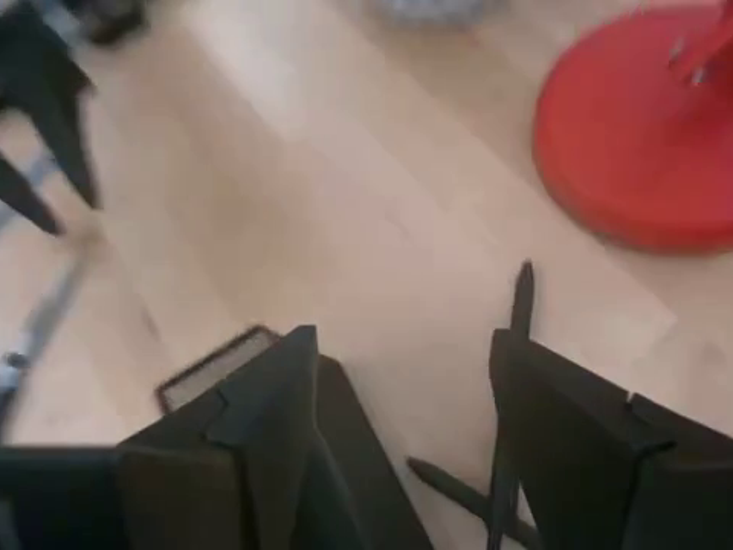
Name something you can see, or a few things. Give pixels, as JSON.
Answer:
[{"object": "black pen", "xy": [518, 330]}]

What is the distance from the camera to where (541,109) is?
0.276m

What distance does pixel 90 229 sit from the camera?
35.9 cm

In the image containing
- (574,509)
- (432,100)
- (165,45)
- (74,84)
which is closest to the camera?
(574,509)

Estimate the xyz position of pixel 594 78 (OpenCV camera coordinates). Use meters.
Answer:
(0.125, -0.107, 0.270)

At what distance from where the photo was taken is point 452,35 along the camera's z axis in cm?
33.6

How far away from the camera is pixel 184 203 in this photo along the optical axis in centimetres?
34.7

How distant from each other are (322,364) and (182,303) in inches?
4.49

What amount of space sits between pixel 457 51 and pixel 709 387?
247 millimetres

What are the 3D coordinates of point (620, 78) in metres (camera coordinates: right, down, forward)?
(0.137, -0.106, 0.266)

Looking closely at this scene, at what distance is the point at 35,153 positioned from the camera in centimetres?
39.6

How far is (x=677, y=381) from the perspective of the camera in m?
0.238

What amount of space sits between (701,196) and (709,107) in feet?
0.161

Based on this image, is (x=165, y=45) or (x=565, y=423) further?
(x=165, y=45)

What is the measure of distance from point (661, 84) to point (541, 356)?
240mm

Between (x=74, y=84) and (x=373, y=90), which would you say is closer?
(x=74, y=84)

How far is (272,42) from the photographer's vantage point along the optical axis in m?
0.374

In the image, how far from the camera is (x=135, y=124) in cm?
38.1
